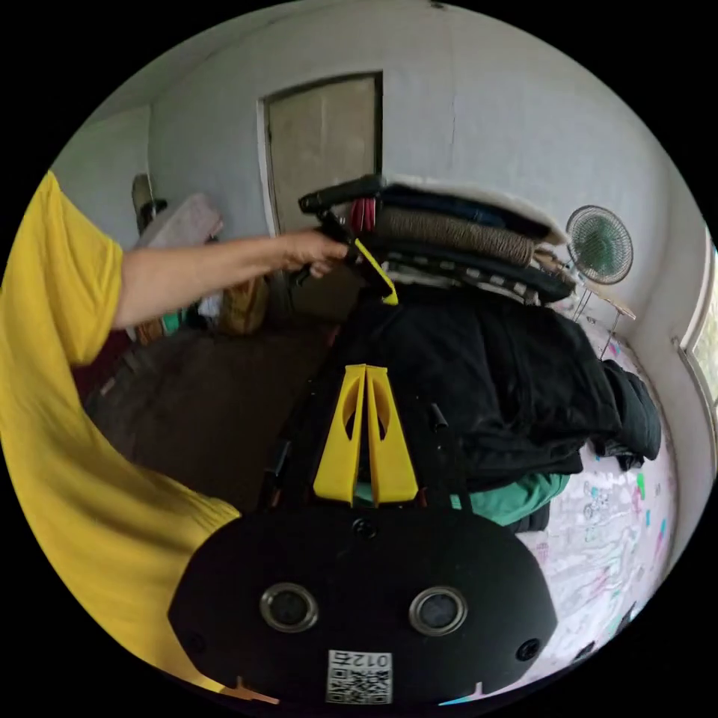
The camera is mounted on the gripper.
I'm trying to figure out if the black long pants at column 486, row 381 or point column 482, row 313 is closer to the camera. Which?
The black long pants at column 486, row 381.

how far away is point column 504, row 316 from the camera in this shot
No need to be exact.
10 inches.

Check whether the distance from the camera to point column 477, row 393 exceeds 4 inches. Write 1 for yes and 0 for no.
1

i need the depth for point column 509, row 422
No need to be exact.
6 inches.

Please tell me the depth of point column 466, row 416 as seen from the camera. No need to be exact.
6 inches.

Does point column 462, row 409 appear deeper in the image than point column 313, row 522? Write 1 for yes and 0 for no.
1

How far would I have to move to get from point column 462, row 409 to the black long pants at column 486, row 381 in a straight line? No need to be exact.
2 inches.

